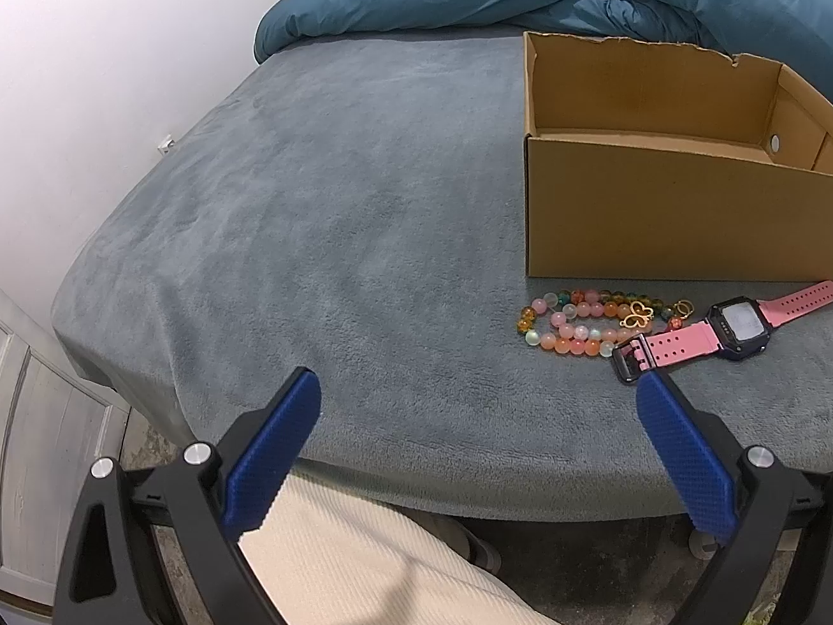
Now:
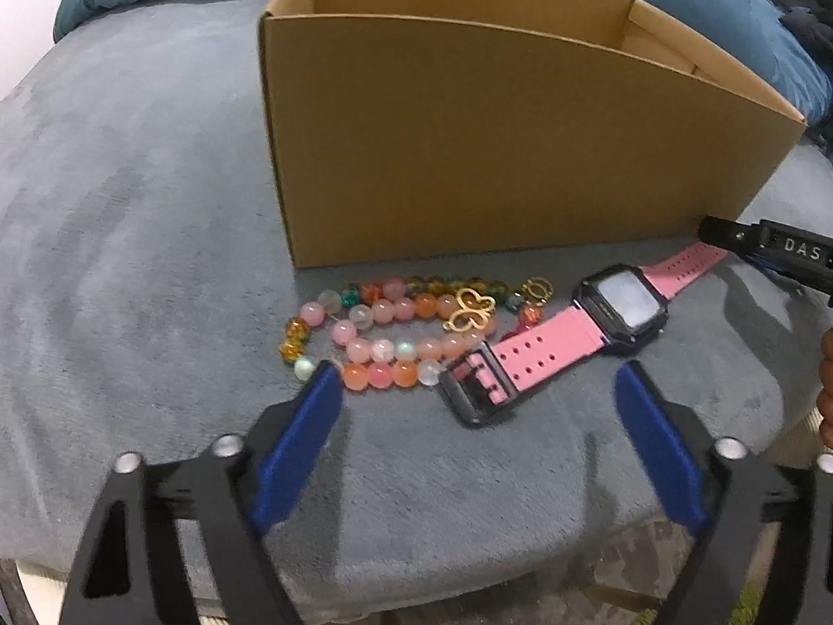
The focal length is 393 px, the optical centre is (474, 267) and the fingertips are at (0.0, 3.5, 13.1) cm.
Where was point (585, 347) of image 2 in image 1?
[705, 349]
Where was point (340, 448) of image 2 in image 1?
[547, 383]
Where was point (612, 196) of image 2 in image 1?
[741, 249]
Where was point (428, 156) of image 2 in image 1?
[623, 220]
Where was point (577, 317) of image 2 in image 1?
[704, 328]
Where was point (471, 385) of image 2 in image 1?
[630, 359]
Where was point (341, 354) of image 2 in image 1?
[555, 332]
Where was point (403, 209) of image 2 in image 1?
[604, 248]
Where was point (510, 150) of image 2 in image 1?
[674, 219]
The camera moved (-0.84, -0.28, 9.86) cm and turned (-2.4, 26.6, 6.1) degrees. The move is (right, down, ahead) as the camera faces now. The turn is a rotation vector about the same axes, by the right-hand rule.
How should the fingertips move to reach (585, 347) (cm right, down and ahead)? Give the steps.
Same point in image 1: (705, 349)
Lens distortion: too large to triangulate
Estimated depth ~ 15.8 cm
Right of the camera ~ 4.7 cm
Down from the camera ~ 3.4 cm
From the fingertips = (right, down, depth) - fingertips = (4.7, 3.4, 15.8) - (0.0, 3.5, 13.1) = (4.7, -0.1, 2.7) cm
Between the fingers? no
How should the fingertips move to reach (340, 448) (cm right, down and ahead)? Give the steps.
Same point in image 1: (547, 383)
Lens distortion: too large to triangulate
Estimated depth ~ 12.2 cm
Right of the camera ~ -4.7 cm
Down from the camera ~ 6.4 cm
From the fingertips = (right, down, depth) - fingertips = (-4.7, 6.4, 12.2) - (0.0, 3.5, 13.1) = (-4.7, 2.9, -0.9) cm
Between the fingers? no
